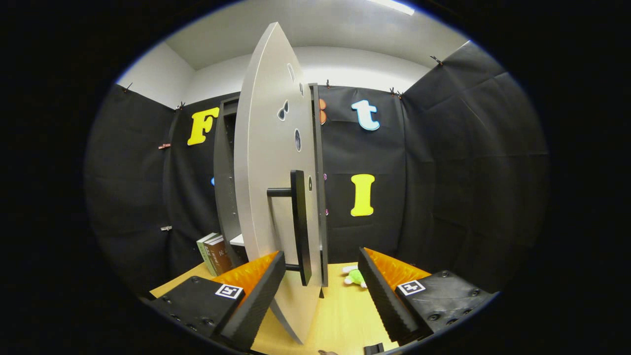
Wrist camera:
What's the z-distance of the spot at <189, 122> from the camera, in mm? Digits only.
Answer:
767
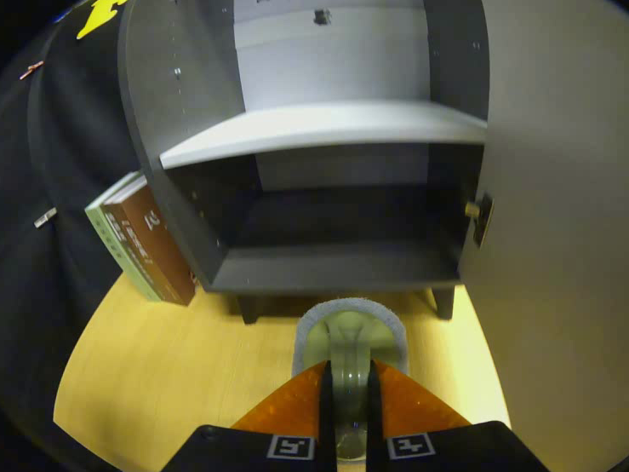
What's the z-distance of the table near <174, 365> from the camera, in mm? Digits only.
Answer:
365
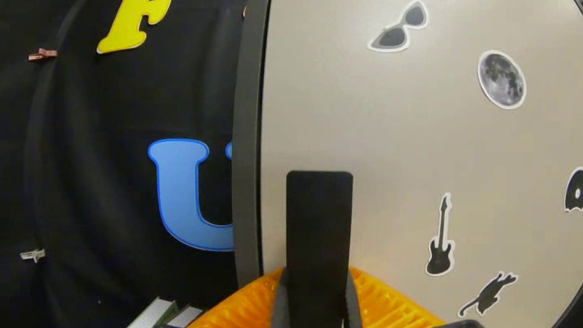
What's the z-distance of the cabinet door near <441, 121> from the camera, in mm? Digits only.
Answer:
136
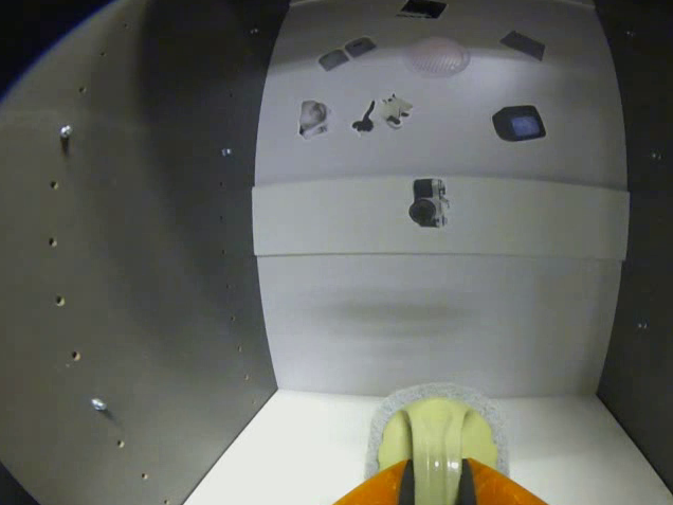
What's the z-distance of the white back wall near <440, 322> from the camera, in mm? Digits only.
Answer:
286
